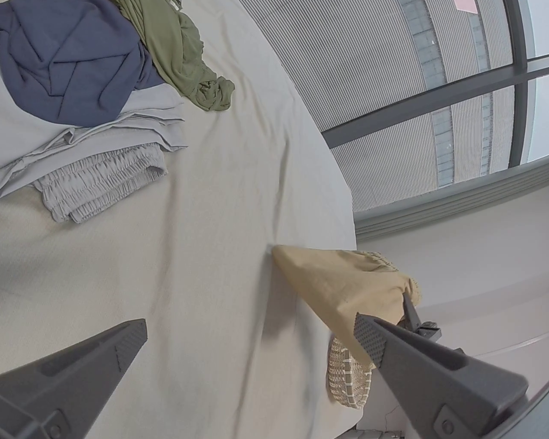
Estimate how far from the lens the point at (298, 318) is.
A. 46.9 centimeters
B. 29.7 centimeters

A. 46.9 centimeters

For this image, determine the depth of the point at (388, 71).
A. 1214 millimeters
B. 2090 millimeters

A. 1214 millimeters

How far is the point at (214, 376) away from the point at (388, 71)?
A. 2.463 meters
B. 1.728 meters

B. 1.728 meters

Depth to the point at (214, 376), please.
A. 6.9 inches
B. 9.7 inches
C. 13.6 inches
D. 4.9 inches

B. 9.7 inches

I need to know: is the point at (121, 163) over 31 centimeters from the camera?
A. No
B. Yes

A. No

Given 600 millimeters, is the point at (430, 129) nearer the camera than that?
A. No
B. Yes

A. No

